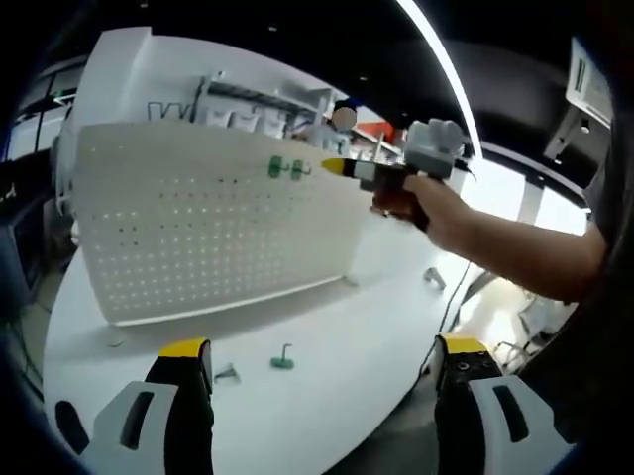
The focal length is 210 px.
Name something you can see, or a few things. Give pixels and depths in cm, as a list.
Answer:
- round white table (337, 326): 47.0 cm
- white perforated mounting plate (213, 223): 33.6 cm
- grey hook (228, 372): 28.2 cm
- loose green hook (284, 361): 33.6 cm

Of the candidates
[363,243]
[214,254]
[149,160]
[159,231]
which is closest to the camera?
[149,160]

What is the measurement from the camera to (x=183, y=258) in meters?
0.32

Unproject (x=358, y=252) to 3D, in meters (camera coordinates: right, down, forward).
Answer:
(0.170, 0.049, 0.937)

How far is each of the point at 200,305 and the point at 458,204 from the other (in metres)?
0.48

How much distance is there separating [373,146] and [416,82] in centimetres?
154.3

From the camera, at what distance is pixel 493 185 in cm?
375.4

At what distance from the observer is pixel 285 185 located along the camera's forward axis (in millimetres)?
405

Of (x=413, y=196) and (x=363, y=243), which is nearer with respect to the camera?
(x=413, y=196)

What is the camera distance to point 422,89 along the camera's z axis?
252.8 centimetres

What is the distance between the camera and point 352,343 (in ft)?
1.39

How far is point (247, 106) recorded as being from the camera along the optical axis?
2.23 metres

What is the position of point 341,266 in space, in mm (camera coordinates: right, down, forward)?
(66, 79, 666)

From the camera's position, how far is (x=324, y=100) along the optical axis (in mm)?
2352

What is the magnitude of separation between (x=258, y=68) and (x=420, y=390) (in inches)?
130.94

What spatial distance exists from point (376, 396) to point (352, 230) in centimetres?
45.2

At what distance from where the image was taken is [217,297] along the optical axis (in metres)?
0.40

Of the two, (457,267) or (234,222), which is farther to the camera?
(457,267)
